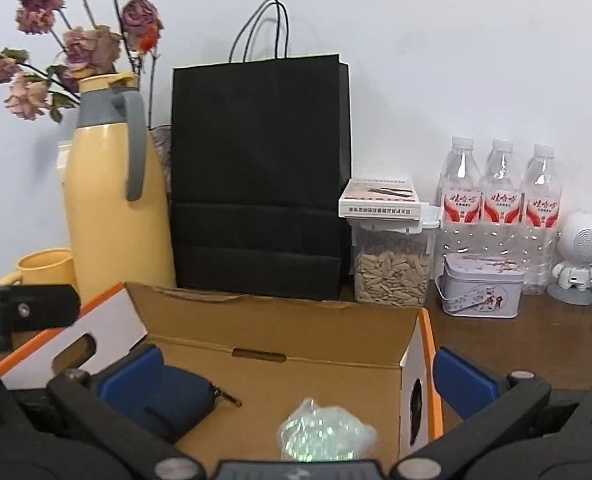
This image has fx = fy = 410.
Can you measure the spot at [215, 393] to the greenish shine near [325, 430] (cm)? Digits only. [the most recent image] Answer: 13.8
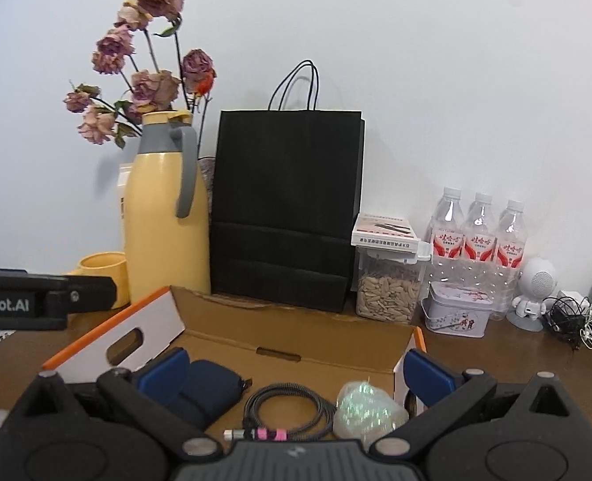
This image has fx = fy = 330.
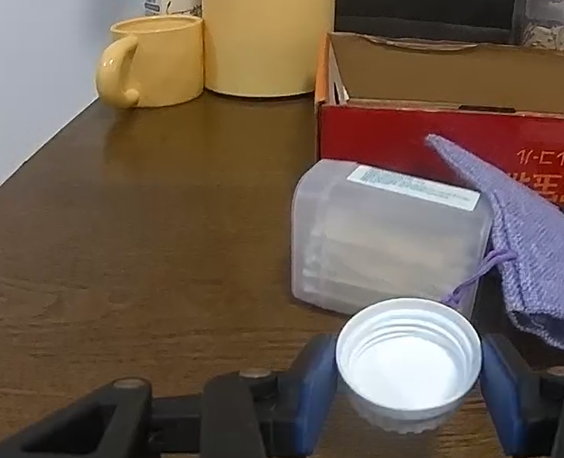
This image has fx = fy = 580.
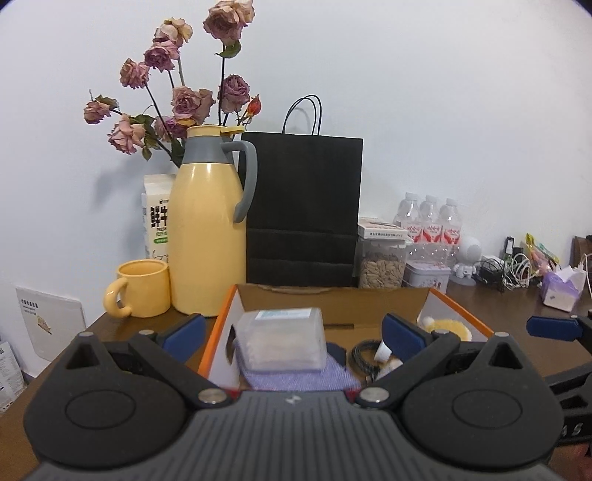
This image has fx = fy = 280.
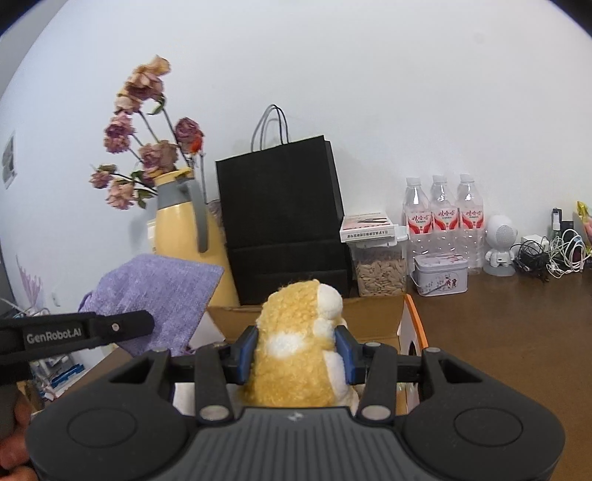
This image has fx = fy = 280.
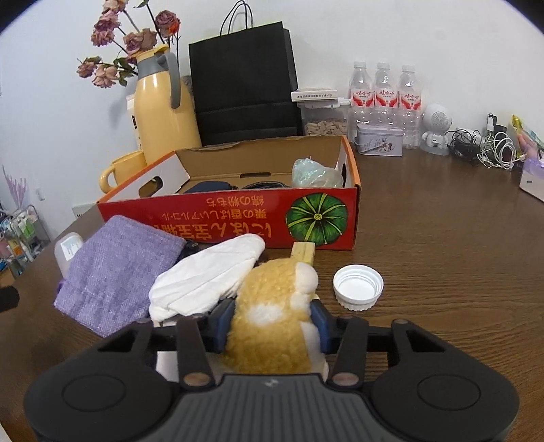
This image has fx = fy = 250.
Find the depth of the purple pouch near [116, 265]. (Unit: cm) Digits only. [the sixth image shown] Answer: 20.9
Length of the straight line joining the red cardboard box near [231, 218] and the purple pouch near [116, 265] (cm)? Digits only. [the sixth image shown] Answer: 12.7
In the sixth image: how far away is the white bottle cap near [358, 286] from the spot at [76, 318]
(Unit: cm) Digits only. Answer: 24.2
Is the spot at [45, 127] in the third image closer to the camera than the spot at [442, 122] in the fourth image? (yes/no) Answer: no
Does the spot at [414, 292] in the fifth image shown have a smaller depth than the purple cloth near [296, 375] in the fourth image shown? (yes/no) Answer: no
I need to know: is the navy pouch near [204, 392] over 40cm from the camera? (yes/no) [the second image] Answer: no
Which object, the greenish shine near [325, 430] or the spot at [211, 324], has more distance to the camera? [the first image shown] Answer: spot at [211, 324]
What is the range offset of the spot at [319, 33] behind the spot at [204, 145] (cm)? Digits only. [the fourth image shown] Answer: 16.2
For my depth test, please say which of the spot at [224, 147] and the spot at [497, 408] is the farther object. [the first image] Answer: spot at [224, 147]
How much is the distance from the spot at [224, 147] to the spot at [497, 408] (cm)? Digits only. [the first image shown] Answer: 53.6
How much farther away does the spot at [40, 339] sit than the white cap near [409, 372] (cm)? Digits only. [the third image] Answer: 12.9
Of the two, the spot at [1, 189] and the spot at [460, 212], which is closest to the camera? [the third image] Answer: spot at [460, 212]
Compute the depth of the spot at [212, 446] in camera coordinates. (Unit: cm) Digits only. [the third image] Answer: 8.1
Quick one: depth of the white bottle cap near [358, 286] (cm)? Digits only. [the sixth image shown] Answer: 19.2
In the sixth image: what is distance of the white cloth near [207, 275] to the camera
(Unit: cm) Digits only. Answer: 20.3
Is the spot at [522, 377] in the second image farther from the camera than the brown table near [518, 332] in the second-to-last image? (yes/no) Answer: yes
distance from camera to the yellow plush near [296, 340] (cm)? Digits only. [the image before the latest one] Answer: 11.9
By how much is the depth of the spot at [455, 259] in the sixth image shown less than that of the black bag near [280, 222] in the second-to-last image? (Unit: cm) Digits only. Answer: 33.7
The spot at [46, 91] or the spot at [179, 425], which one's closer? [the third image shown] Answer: spot at [179, 425]
